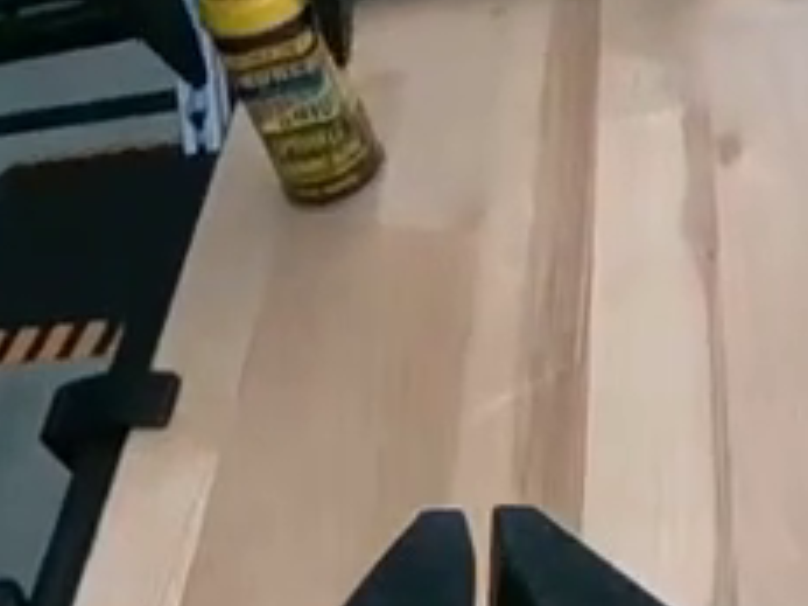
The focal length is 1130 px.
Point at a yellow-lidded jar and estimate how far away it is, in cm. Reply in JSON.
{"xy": [257, 5], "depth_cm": 43.2}
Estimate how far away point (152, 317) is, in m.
0.494
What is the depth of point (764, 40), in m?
0.490
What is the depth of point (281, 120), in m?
0.473
